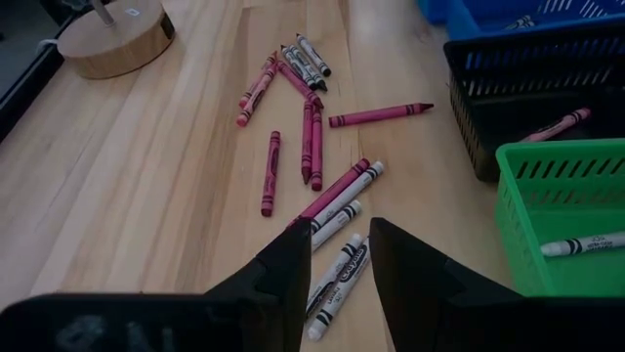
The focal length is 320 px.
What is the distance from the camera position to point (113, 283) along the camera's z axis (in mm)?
225

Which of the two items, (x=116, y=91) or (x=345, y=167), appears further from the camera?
(x=116, y=91)

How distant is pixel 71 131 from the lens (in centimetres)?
33.6

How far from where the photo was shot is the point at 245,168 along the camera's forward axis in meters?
0.270

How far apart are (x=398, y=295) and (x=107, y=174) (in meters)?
0.300

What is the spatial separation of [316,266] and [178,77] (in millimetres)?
285

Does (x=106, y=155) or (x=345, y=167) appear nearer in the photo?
(x=345, y=167)

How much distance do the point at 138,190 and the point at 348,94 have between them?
0.209 metres

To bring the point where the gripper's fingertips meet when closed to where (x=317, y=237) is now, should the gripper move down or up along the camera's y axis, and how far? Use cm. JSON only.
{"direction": "down", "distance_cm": 2.1}

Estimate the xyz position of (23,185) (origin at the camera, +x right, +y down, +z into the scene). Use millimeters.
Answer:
(-276, 6, 297)

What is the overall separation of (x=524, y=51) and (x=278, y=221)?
0.231 metres

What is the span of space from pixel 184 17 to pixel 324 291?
45.0 cm

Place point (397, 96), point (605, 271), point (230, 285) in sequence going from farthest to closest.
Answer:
point (397, 96) > point (605, 271) > point (230, 285)

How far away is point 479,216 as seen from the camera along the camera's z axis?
0.704ft

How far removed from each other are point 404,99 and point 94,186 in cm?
29.4

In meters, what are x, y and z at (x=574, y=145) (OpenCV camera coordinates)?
(0.144, -0.018, 0.173)

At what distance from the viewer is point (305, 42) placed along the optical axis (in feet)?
1.171

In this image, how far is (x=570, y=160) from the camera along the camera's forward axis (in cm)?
17.9

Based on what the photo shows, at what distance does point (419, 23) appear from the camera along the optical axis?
1.181ft

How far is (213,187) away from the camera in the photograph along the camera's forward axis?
0.263 m

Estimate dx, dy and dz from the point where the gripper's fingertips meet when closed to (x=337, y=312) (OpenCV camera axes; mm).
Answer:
(4, 62, 82)

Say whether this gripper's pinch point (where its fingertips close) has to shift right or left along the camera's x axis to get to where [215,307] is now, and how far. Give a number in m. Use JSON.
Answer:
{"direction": "left", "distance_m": 0.021}

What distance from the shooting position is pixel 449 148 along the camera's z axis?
0.252 metres

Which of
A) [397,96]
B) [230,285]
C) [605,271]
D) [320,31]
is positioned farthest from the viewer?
[320,31]

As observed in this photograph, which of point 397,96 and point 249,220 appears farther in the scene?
point 397,96

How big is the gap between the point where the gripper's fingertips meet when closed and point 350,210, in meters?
0.116

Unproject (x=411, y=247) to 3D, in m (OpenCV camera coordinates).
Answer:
(0.025, 0.018, 0.081)
